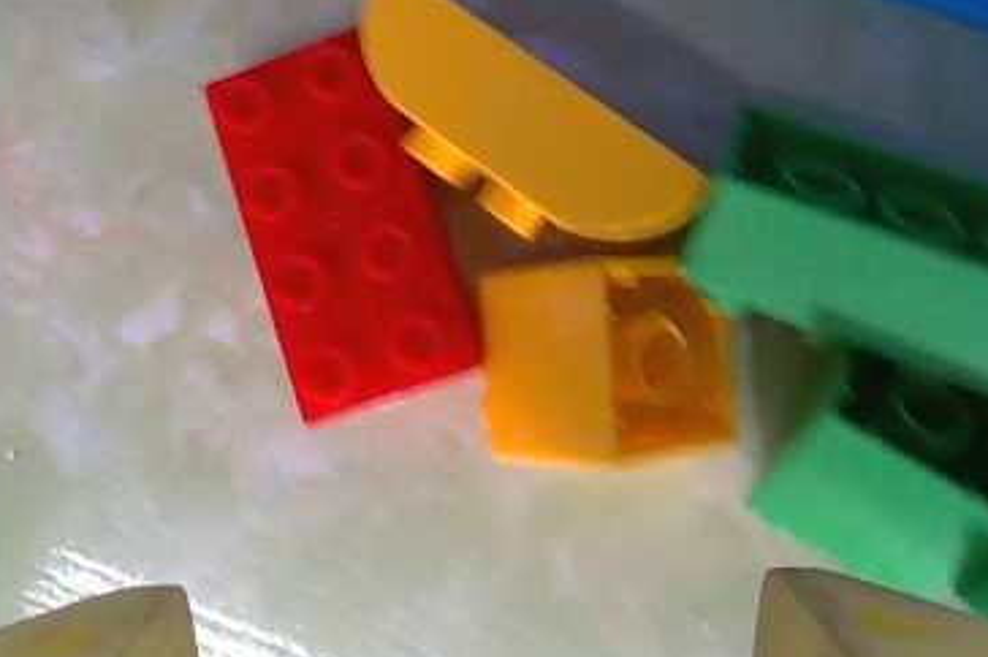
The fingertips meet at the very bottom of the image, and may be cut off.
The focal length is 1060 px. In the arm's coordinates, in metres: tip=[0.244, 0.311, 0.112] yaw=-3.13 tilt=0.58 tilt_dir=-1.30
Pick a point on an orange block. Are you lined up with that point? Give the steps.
Orange block: at (606, 354)
Where the gripper would land: (567, 480)
Offset right in the picture: about 0.009 m
Offset up in the picture: about 0.023 m
Picture right, in the arm's axes = (cos(yaw), sin(yaw)) = (cos(-3.13), sin(-3.13)) = (-1.000, -0.012)
Picture up, in the arm's axes = (-sin(yaw), cos(yaw)) = (0.012, -1.000)
Move = offset right * picture right + offset up * picture up = 0.009 * (-1.000, -0.012) + 0.023 * (0.012, -1.000) = (-0.009, -0.023) m
New position = tip + move = (0.244, 0.311) + (-0.009, -0.023) = (0.235, 0.288) m
Length of the move = sqrt((-0.009)^2 + (-0.023)^2) = 0.025 m
Lined up (within 0.02 m)? 0.025 >= 0.02, so no
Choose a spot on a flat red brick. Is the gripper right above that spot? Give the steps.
Flat red brick: at (343, 221)
Where the gripper would land: (567, 480)
Offset right in the picture: about -0.034 m
Offset up in the picture: about 0.046 m
Picture right, in the arm's axes = (cos(yaw), sin(yaw)) = (cos(-3.13), sin(-3.13)) = (-1.000, -0.012)
Picture up, in the arm's axes = (-sin(yaw), cos(yaw)) = (0.012, -1.000)
Move = offset right * picture right + offset up * picture up = -0.034 * (-1.000, -0.012) + 0.046 * (0.012, -1.000) = (0.035, -0.046) m
New position = tip + move = (0.244, 0.311) + (0.035, -0.046) = (0.279, 0.265) m
Length of the move = sqrt(0.035^2 + (-0.046)^2) = 0.058 m
Lined up (within 0.02 m)? 0.058 >= 0.02, so no
